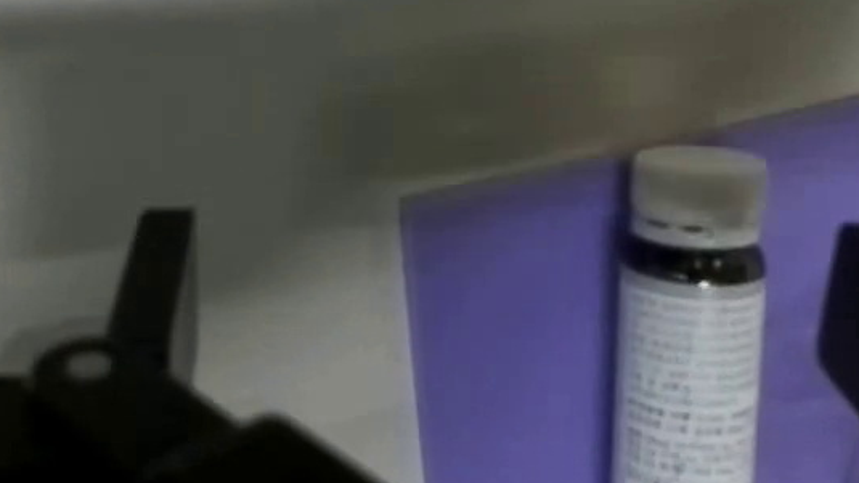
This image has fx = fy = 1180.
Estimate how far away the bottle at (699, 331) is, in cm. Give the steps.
Actual size ≈ 2.5 cm
Edge pixels: (617, 328), (763, 335)
Apparent size = √((763 − 617)² + (335 − 328)²) = 146 px
Distance = focal length × actual size / apparent size = 1180 × 2.5 / 146 = 20.2 cm
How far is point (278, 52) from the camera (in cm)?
18.6
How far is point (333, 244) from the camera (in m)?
0.195
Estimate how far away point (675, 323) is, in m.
0.203
